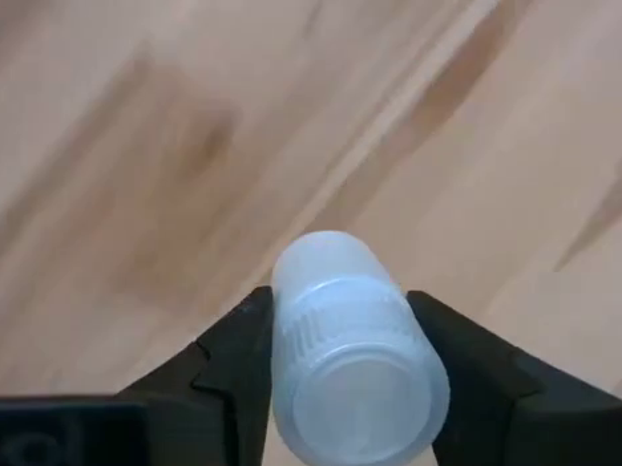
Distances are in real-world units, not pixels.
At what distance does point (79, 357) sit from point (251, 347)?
10.6 cm

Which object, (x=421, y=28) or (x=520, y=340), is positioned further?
(x=520, y=340)

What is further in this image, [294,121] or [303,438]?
[294,121]

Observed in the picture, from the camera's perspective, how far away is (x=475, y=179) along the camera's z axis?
0.584 feet

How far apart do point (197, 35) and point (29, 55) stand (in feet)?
0.174

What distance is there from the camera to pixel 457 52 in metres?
0.169

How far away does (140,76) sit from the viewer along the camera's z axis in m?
0.144

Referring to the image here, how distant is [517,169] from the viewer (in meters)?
0.182

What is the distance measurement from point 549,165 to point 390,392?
15.4 centimetres

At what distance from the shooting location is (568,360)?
0.201 m

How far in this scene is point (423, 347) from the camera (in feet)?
0.247

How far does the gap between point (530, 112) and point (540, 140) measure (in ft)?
0.041

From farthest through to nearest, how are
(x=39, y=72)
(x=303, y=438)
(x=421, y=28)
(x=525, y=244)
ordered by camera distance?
1. (x=525, y=244)
2. (x=421, y=28)
3. (x=39, y=72)
4. (x=303, y=438)

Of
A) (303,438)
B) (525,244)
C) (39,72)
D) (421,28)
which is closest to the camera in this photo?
(303,438)

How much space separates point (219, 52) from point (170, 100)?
2.4 centimetres

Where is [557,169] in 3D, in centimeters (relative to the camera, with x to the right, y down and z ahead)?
(10.7, -2.8, 18.7)

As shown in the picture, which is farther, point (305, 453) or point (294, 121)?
point (294, 121)

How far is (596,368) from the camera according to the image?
8.11 inches

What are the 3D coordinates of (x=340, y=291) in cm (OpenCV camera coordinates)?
(0.6, 1.2, 8.7)

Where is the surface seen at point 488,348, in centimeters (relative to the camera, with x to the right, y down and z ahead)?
(3.0, 2.0, 7.4)

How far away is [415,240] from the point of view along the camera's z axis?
17.5 cm

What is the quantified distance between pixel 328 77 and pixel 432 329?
4.24 inches

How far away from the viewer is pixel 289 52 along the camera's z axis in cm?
15.4
